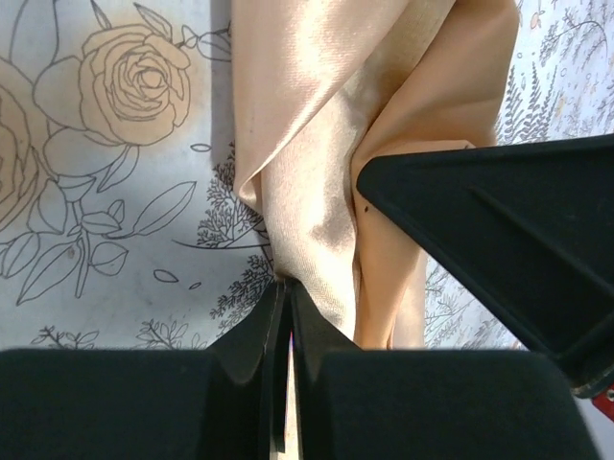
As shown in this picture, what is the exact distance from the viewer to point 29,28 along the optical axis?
0.074 m

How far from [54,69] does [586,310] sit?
13.8cm

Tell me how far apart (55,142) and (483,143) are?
13.4 cm

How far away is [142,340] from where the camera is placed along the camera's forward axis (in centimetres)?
11.7

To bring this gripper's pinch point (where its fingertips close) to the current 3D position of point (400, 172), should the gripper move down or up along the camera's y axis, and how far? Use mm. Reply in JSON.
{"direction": "up", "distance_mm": 39}

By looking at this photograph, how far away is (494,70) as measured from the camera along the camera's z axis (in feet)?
0.461

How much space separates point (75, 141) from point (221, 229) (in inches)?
1.89

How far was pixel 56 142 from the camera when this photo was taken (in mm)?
84

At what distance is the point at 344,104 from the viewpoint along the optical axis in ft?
0.433

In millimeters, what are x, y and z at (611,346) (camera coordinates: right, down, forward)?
(75, 29, 102)

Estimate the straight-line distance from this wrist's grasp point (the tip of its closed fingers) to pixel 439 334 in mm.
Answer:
196

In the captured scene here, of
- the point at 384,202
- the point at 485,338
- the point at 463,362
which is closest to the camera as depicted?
the point at 463,362

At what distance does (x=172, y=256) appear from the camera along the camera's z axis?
0.114 meters

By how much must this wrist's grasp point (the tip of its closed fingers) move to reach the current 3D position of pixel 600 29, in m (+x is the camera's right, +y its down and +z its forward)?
(0.225, -0.169, 0.163)

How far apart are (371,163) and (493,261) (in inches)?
1.90

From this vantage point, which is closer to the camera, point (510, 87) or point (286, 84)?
point (286, 84)

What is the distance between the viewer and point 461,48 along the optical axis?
0.443 ft

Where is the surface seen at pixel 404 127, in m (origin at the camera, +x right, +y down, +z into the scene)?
(0.033, -0.034, 0.140)

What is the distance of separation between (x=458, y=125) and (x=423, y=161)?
0.085 feet

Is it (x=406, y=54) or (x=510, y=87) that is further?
(x=510, y=87)

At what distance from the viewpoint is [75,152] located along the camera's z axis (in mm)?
87

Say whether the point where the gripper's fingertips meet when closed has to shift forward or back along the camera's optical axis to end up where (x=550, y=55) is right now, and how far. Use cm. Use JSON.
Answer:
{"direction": "forward", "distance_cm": 11.1}

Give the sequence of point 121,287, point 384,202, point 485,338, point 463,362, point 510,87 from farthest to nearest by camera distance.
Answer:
point 485,338 → point 510,87 → point 384,202 → point 121,287 → point 463,362

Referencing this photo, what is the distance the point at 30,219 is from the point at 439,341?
28.9 cm

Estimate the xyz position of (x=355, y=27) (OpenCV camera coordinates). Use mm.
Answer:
(13, -54, 111)

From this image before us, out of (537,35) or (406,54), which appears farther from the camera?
(537,35)

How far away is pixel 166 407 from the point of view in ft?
0.102
